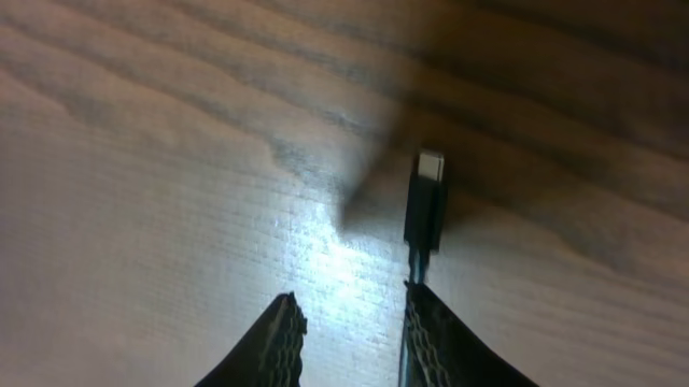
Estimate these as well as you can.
How far does the spot at (233, 305) lie from the point of view of this shot?
(A) 10 cm
(B) 14 cm
Answer:
B
the spot at (116, 341) vs the spot at (89, 72), which is further away
(A) the spot at (89, 72)
(B) the spot at (116, 341)
Answer:
B
What's the depth to the spot at (303, 262)?
(A) 19 cm
(B) 5 cm
(C) 12 cm
(D) 8 cm
Answer:
C
how far is the spot at (130, 61) from the spot at (233, 305) in real life
(A) 10 cm
(B) 6 cm
Answer:
A
Which is the closer of the two, the spot at (306, 257) or the spot at (498, 189)?
(A) the spot at (498, 189)
(B) the spot at (306, 257)
Answer:
A
